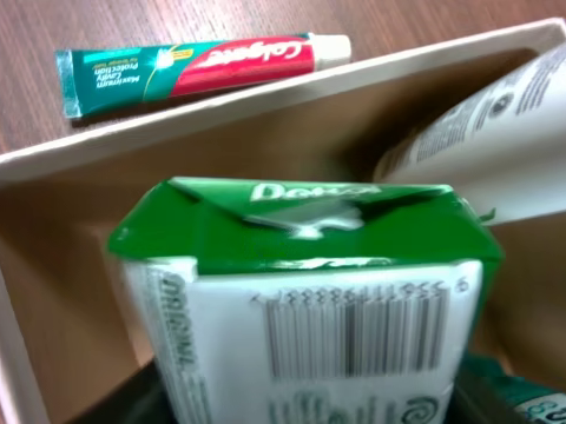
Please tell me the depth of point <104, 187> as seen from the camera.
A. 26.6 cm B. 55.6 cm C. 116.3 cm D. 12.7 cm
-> D
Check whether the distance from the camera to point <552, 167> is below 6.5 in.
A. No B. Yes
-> B
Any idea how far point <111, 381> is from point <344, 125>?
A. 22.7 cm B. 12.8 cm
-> B
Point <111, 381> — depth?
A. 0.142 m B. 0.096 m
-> A
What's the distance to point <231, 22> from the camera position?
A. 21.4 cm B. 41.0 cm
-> A
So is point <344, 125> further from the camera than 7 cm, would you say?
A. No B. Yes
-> B
